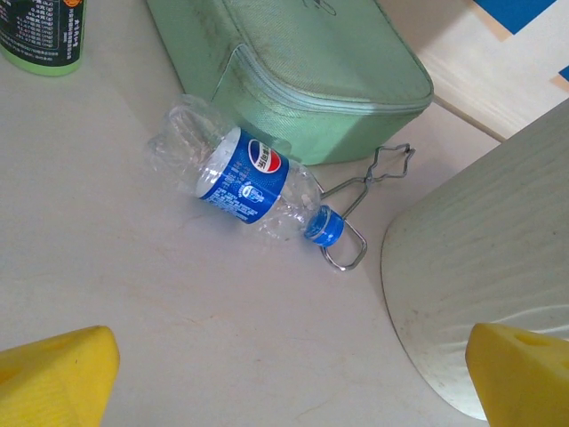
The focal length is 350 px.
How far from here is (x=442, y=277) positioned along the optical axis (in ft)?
0.874

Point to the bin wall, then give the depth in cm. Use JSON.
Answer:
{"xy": [488, 267], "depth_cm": 23.4}

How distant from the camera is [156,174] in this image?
0.252 meters

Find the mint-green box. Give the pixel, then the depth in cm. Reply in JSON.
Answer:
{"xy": [302, 80], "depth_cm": 23.9}

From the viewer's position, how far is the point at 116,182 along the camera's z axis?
23.3 centimetres

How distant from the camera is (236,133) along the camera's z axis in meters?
0.226

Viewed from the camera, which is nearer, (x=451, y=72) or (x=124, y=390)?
(x=124, y=390)

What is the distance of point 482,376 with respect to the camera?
0.287 feet

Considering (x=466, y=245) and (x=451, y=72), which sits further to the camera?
(x=451, y=72)

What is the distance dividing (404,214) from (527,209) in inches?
5.36

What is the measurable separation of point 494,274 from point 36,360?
0.814 ft

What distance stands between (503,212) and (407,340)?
0.430ft

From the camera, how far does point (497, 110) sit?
639 mm

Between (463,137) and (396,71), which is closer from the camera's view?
(396,71)

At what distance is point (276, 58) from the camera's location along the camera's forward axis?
0.235 m

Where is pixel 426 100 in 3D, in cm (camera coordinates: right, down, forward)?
(13.6, -10.8, 33.5)

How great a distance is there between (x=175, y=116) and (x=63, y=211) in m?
0.088

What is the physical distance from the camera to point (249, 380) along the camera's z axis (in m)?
0.221

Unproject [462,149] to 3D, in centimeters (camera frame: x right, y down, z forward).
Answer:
(28.0, -9.9, 54.7)

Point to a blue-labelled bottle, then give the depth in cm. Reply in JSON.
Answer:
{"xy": [244, 182], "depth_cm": 22.5}
